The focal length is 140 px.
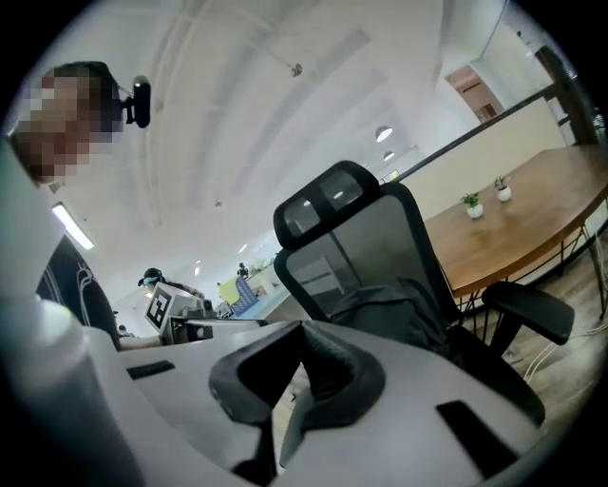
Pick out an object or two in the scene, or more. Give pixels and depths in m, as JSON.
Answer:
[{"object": "bag", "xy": [380, 309], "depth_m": 0.249}]

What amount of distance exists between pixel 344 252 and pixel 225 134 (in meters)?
3.018

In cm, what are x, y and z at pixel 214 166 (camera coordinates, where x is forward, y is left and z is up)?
(245.7, 188.6, 164.4)

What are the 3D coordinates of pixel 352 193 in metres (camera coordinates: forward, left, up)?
(0.419, -0.148, 0.164)

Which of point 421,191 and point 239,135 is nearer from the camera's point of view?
point 421,191

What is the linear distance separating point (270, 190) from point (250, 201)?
27.13 inches

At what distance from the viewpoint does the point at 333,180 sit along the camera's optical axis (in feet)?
1.420

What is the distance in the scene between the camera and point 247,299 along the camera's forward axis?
3.944 feet

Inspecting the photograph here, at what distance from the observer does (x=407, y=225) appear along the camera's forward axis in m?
0.391

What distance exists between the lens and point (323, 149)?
3.675 metres

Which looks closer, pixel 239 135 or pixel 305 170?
pixel 239 135

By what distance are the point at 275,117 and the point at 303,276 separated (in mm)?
3240

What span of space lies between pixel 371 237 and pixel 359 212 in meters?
0.090

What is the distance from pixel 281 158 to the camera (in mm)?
3340

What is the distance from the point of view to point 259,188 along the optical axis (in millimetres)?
3873

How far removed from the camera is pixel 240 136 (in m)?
2.246

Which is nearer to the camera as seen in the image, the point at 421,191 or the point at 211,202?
the point at 421,191

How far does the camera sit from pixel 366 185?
38.8cm
